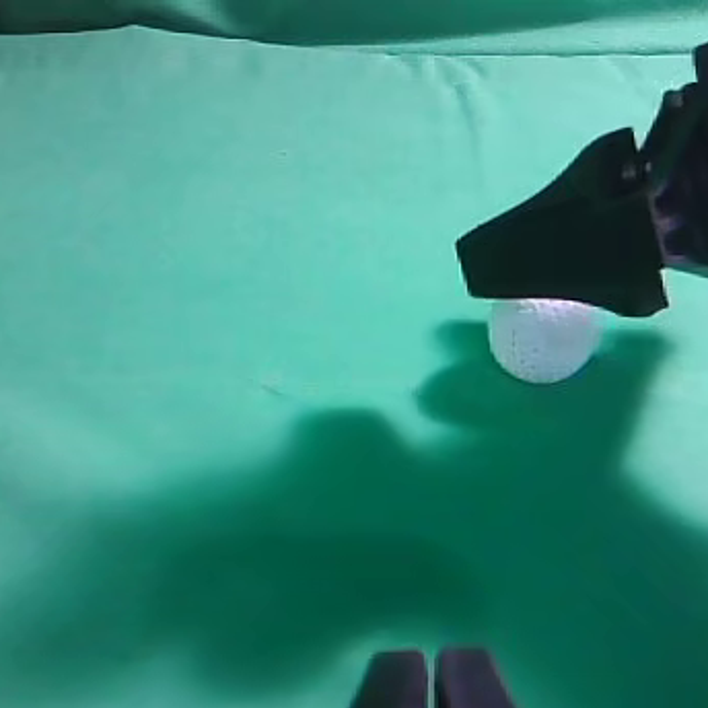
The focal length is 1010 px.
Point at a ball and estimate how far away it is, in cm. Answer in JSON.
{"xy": [544, 338], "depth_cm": 36.2}
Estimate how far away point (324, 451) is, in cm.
35.5
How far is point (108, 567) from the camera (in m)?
0.319
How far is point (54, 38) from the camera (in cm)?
59.3
